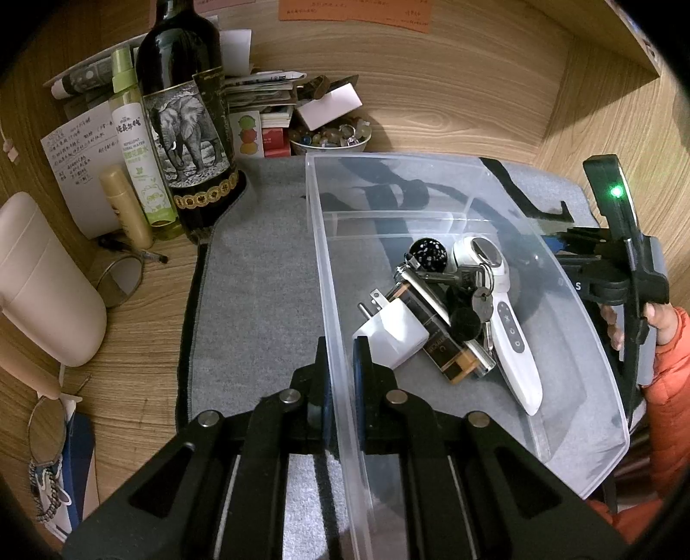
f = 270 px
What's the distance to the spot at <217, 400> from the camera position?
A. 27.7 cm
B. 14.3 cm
B. 14.3 cm
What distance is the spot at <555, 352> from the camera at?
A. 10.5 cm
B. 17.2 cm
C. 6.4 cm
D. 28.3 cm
B. 17.2 cm
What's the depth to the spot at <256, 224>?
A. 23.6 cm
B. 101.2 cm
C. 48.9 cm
A. 23.6 cm
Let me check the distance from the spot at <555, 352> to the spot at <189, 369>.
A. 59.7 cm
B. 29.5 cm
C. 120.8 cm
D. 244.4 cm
B. 29.5 cm
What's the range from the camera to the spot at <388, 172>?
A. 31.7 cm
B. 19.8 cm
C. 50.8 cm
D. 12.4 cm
B. 19.8 cm
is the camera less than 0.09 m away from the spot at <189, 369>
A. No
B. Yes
A. No
